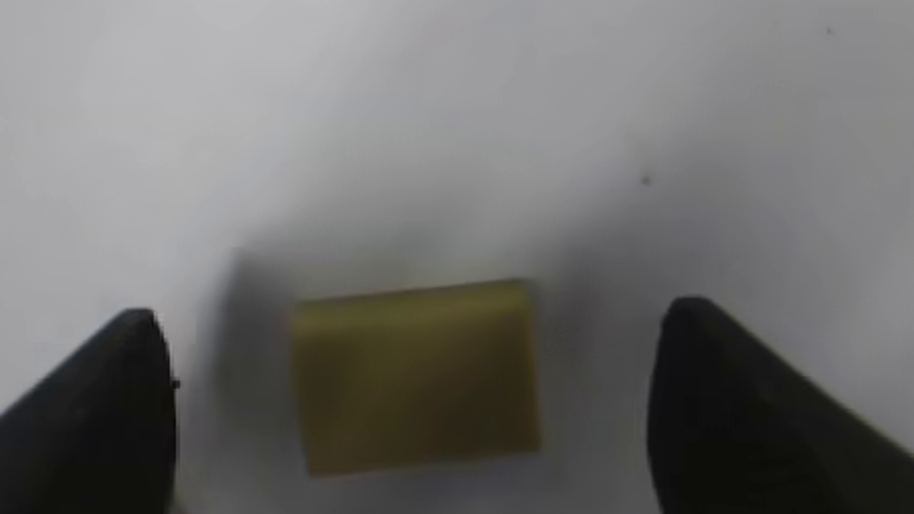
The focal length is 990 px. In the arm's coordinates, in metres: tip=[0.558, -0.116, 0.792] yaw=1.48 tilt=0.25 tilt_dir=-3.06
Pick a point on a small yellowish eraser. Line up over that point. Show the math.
Small yellowish eraser: pixel (413, 375)
Going straight down, the gripper lands at: (418, 374)
Offset right in the picture ≈ 0.000 m
Offset up in the picture ≈ 0.000 m
Picture right, in the arm's axes = (cos(yaw), sin(yaw)) = (cos(1.48), sin(1.48)) = (0.091, 0.996)
Picture up, in the arm's axes = (-sin(yaw), cos(yaw)) = (-0.996, 0.091)
Move = offset right × picture right + offset up × picture up = 0.000 × (0.091, 0.996) + 0.000 × (-0.996, 0.091) = (0.000, 0.000) m
Target = tip + move = (0.558, -0.116) + (0.000, 0.000) = (0.558, -0.116) m
Length of the move = √(0.000² + 0.000²) = 0.000 m
Lined up already (within 0.02 m)? 0.000 < 0.02, so yes
